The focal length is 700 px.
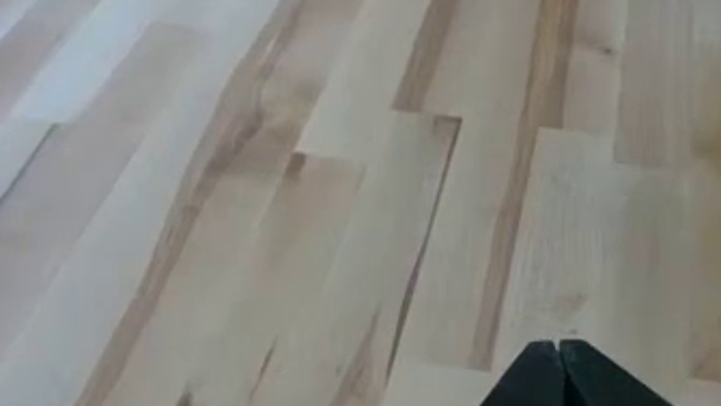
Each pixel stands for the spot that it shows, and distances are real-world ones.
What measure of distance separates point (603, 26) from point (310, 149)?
205 millimetres

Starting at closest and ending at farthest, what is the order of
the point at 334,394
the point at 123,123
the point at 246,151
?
1. the point at 334,394
2. the point at 246,151
3. the point at 123,123

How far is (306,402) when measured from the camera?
1.011 ft

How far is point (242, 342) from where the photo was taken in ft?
1.091

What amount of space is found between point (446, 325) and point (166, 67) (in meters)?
0.256

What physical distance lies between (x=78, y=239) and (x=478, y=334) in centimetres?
21.2

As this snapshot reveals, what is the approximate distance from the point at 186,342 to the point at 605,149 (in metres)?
0.238

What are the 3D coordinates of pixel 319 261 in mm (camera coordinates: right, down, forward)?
(-19, 29, 355)

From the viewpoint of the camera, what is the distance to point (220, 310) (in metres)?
0.346

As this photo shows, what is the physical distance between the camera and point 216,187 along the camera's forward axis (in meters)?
0.396

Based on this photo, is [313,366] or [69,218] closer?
[313,366]

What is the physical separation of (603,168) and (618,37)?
115mm

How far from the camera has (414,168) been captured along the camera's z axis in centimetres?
38.5

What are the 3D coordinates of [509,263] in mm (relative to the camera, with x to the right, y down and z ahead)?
(73, 30, 337)

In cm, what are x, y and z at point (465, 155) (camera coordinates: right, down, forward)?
(5.9, -2.6, 38.5)

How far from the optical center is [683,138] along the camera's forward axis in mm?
370

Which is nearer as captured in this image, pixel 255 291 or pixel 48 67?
pixel 255 291

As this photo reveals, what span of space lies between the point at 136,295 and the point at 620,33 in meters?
0.322

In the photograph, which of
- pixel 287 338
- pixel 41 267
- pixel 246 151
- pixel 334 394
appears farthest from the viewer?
pixel 246 151

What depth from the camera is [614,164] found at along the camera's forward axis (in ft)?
1.202

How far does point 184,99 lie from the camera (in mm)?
445

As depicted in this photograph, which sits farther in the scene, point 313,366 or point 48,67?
point 48,67

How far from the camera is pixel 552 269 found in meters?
0.331
